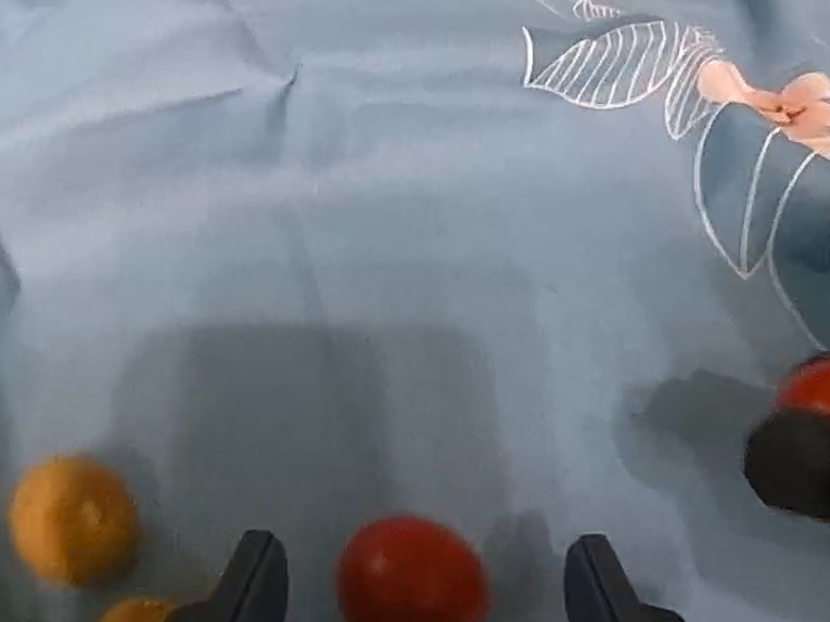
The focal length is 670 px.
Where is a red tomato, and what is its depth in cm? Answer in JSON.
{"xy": [411, 591], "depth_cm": 11.7}
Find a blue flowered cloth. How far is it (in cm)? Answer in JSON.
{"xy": [230, 135], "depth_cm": 17.2}
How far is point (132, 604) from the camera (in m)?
0.109
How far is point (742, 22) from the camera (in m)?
0.333
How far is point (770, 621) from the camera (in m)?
0.144
